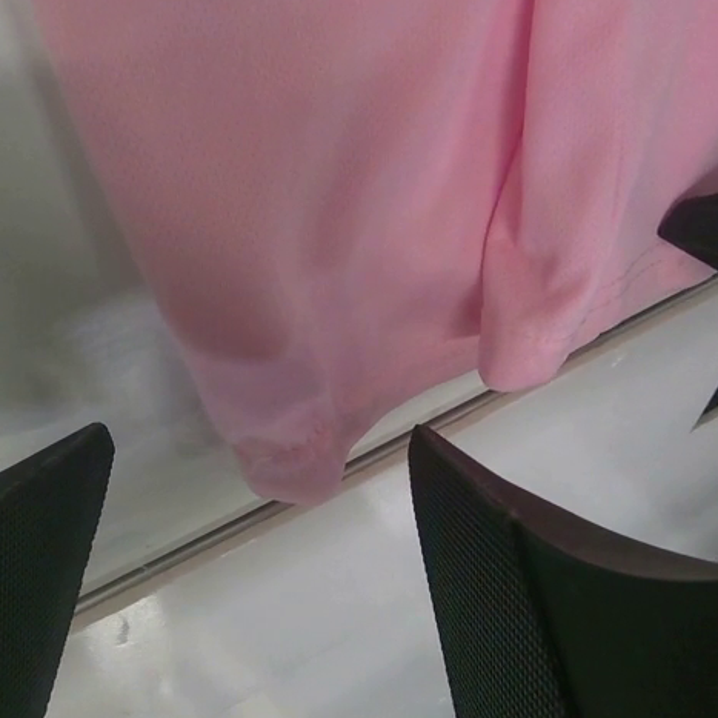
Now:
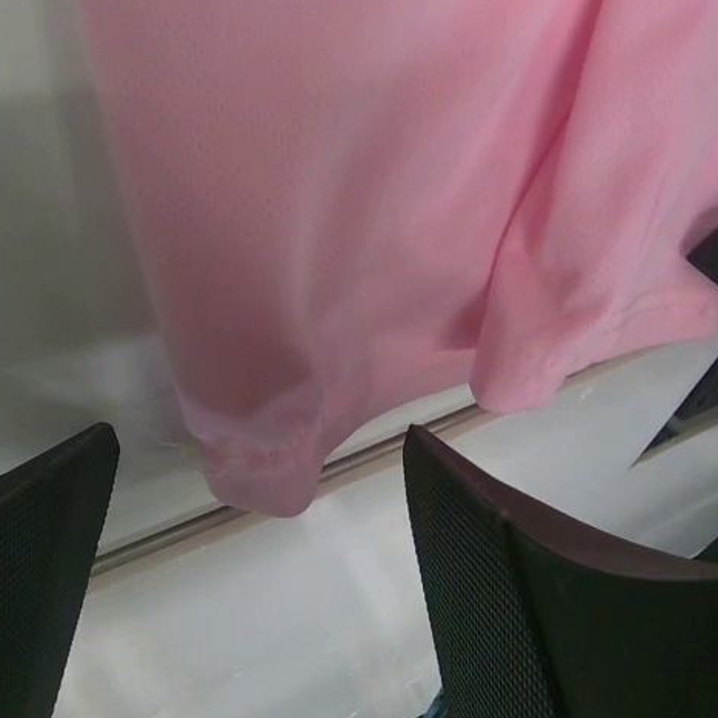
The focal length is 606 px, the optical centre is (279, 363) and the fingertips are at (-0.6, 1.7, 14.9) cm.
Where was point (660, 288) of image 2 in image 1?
[653, 248]
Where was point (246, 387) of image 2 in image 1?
[261, 391]
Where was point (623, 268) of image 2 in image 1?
[597, 245]
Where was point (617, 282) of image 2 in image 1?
[593, 259]
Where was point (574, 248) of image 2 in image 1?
[549, 233]
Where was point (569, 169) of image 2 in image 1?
[532, 162]
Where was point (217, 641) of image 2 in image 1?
[292, 628]
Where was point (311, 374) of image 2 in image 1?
[319, 372]
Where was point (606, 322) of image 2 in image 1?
[591, 296]
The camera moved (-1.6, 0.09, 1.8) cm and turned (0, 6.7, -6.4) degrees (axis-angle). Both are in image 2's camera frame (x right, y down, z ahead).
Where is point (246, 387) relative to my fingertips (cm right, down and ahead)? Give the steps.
Match in image 1: (261, 391)
Lens distortion: small
Without the rotation = (261, 391) rotated by (0, -6.7, 6.4) degrees = (187, 385)
Parallax in x = 187 − 246 = -59 px
Pixels from centre = 187 − 279 = -92 px
Depth = (focal length × move right − pixels from centre × move ahead) / parallax = (606 × (-1.6) − (-92) × 1.8) / (-59) = (-969.6 − (-165.6)) / (-59) = -804 / (-59) = 13.6 cm
Right of the camera = (x − centre x) × depth / focal length = (246 − 279) × 13.6 / 606 = -0.7 cm
Down from the camera = (y − centre y) × depth / focal length = (387 − 363) × 13.6 / 606 = 0.5 cm
Offset = (right, down, depth) − fingertips = (-0.7, 0.5, 13.6) − (-0.6, 1.7, 14.9) = (-0.1, -1.2, -1.3) cm
Between the fingers? maybe
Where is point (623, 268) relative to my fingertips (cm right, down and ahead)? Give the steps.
Match in image 1: (597, 245)
Lens distortion: small
Without the rotation = (597, 245) rotated by (0, -6.7, 6.4) degrees = (522, 282)
Parallax in x = 522 − 623 = -101 px
Pixels from centre = 522 − 279 = 243 px
Depth = (focal length × move right − pixels from centre × move ahead) / parallax = (606 × (-1.6) − 243 × 1.8) / (-101) = (-969.6 − 437.4) / (-101) = -1407 / (-101) = 13.9 cm
Right of the camera = (x − centre x) × depth / focal length = (623 − 279) × 13.9 / 606 = 7.9 cm
Down from the camera = (y − centre y) × depth / focal length = (268 − 363) × 13.9 / 606 = -2.2 cm
Offset = (right, down, depth) − fingertips = (7.9, -2.2, 13.9) − (-0.6, 1.7, 14.9) = (8.5, -3.9, -1.0) cm
Between the fingers? no
